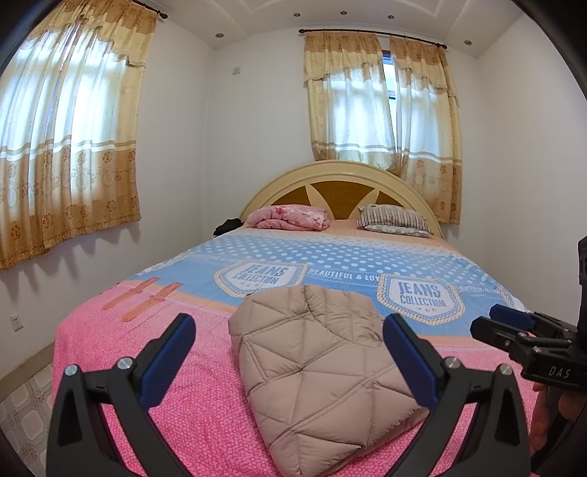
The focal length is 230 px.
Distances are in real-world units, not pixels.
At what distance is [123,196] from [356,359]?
1669 mm

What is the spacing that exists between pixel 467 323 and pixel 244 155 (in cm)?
218.9

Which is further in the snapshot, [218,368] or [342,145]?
[342,145]

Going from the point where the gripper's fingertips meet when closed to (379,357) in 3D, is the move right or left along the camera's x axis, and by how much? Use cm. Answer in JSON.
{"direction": "right", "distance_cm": 12.9}

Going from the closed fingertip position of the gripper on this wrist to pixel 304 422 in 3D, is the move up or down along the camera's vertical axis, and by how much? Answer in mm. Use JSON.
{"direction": "down", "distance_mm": 160}

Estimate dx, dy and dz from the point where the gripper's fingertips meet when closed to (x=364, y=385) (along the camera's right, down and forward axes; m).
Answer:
(0.094, 0.128, 0.094)

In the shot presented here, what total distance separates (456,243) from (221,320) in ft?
7.074

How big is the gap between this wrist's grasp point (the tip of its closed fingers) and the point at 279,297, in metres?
0.252

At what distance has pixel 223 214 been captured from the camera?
2.275 metres

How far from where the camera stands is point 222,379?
329mm

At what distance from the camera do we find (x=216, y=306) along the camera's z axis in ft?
1.931

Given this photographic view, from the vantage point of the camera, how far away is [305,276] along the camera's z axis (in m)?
0.800

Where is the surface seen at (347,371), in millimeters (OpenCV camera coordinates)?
(77, 156, 250)

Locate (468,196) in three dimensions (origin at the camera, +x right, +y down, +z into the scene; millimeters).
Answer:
(1711, -505, 1559)

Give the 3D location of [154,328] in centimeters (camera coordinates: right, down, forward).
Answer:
(-32.4, 19.2, 45.5)

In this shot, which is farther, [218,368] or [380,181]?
[380,181]

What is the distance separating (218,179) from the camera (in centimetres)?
219.5

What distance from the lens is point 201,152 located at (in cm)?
212.6

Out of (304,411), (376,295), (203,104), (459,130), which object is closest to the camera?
(304,411)

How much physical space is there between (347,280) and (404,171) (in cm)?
148.0

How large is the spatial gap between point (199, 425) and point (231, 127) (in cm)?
238.6

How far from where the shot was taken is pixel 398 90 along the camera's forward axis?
1.471 m

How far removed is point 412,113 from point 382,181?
0.762m

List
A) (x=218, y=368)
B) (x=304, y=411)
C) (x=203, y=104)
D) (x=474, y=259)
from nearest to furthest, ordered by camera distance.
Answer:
1. (x=304, y=411)
2. (x=218, y=368)
3. (x=474, y=259)
4. (x=203, y=104)

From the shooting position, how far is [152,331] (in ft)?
1.460

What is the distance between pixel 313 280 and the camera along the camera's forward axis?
0.770 metres

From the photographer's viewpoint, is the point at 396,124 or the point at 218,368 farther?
the point at 396,124
